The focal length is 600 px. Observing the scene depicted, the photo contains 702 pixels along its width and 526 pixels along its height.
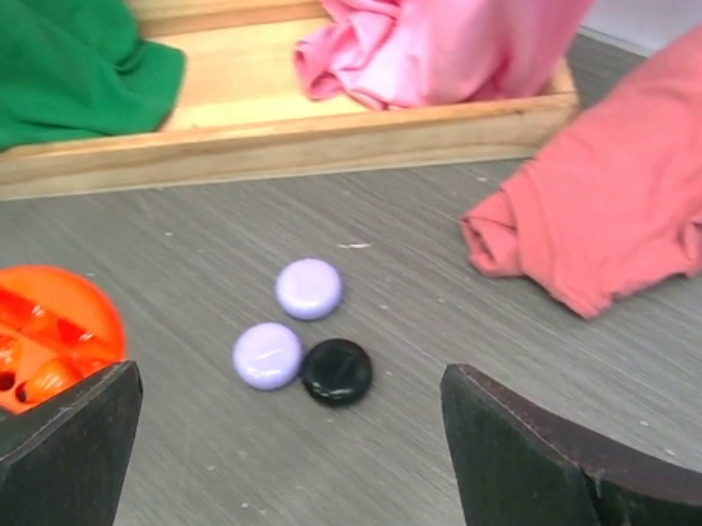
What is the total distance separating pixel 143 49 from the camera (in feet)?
2.04

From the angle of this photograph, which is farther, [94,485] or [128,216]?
[128,216]

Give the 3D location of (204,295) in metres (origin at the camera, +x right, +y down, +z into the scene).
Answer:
(-0.116, 0.026, 0.462)

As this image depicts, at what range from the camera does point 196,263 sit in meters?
0.48

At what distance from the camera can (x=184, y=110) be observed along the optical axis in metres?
0.58

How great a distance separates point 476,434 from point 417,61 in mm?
441

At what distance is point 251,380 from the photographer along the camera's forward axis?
401 mm

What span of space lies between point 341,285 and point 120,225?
21.0cm

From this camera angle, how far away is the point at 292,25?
0.65 metres

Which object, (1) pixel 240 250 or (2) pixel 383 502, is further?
(1) pixel 240 250

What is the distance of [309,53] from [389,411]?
32.4 centimetres

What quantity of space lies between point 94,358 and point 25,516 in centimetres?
8.6

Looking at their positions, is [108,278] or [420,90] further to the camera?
[420,90]

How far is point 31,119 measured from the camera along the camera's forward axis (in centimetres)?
53.6

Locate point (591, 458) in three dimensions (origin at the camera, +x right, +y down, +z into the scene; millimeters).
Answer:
(34, 28, 86)

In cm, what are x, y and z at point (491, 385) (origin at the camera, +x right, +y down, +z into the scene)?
(2.9, 2.5, 12.5)

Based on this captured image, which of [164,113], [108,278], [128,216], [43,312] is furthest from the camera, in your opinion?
[164,113]

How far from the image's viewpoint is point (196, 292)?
1.520ft

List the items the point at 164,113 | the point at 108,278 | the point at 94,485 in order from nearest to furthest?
the point at 94,485 < the point at 108,278 < the point at 164,113

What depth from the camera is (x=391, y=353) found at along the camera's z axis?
1.388 ft

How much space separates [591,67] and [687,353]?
296 mm

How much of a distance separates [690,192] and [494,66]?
168 mm

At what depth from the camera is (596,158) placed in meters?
0.45
